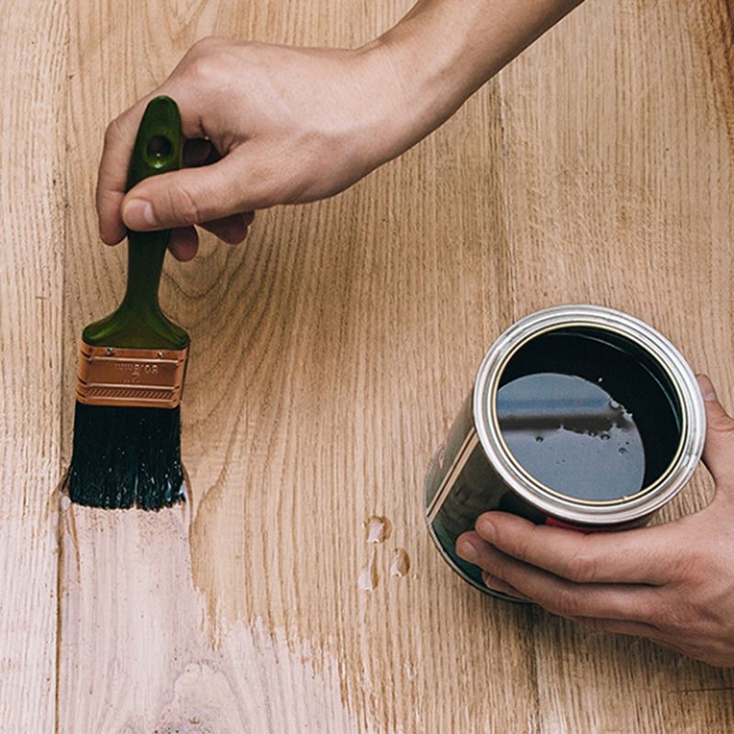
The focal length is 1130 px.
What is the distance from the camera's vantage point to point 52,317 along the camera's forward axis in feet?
2.64

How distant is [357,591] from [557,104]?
41cm

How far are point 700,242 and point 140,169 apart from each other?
1.41ft

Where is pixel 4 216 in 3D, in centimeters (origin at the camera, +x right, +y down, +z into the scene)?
(-26, -11, 82)

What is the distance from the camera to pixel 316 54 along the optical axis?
72 cm

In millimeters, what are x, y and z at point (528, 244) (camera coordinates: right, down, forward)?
(122, -92, 851)

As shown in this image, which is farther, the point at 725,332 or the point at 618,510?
the point at 725,332

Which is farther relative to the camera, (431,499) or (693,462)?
(431,499)

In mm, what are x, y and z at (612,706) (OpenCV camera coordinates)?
(167, 231, 773)

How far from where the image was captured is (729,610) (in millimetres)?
690

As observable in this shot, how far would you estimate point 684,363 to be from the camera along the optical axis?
2.09 ft

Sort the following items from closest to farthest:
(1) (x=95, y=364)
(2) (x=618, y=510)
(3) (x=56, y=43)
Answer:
1. (2) (x=618, y=510)
2. (1) (x=95, y=364)
3. (3) (x=56, y=43)

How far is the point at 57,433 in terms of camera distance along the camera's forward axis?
0.78 metres

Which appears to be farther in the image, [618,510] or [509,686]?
[509,686]

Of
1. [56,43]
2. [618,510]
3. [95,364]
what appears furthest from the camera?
[56,43]

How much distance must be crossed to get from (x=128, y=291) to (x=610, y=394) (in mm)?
300

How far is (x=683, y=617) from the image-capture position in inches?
27.4

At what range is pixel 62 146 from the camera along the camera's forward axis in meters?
0.84

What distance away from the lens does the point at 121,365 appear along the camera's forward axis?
28.5 inches

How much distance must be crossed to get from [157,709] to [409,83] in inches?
17.2

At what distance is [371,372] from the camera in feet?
2.68

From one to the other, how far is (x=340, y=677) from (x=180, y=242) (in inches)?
12.4
